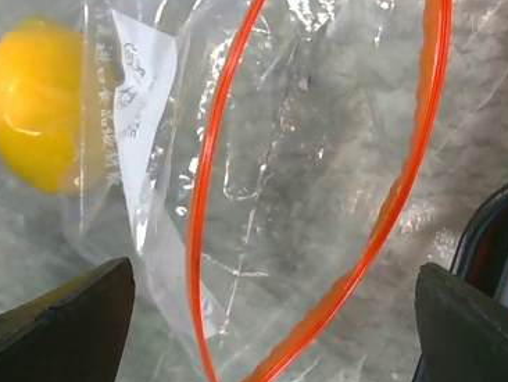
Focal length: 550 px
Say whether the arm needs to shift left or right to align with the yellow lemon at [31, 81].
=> Left
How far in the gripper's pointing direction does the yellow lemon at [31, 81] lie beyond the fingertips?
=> 13.3 centimeters
